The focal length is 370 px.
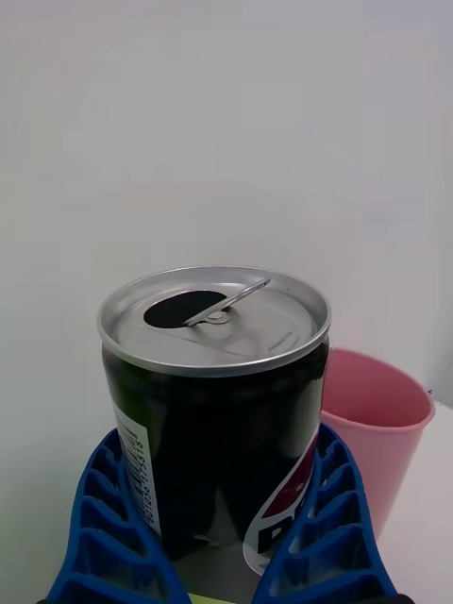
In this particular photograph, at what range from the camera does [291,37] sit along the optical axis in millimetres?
300

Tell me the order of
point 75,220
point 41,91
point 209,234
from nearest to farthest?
point 41,91 < point 75,220 < point 209,234

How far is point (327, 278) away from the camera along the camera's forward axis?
438mm

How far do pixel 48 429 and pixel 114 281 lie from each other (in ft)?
0.41

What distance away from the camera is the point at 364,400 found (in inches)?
18.43

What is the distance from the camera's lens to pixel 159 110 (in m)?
0.26

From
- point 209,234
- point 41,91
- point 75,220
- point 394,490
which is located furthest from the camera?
point 394,490

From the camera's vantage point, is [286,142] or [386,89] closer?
[286,142]

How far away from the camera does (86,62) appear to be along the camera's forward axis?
22.1 cm

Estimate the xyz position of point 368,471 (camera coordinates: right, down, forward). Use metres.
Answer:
(0.134, 0.156, 0.344)

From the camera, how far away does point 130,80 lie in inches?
9.41

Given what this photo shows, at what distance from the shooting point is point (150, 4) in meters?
0.23

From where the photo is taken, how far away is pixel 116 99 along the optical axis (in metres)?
0.24

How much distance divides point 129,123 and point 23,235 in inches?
4.00

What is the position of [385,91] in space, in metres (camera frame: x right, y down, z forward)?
(0.170, -0.226, 0.390)

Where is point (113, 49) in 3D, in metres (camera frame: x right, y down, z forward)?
(-0.069, -0.157, 0.227)

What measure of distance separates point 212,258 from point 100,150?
4.94 inches

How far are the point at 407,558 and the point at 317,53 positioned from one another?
567mm

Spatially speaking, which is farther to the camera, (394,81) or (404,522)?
(404,522)

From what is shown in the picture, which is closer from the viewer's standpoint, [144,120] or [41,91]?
[41,91]

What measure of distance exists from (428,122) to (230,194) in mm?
312

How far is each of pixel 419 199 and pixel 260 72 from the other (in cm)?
31.6

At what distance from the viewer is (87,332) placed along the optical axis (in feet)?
0.91
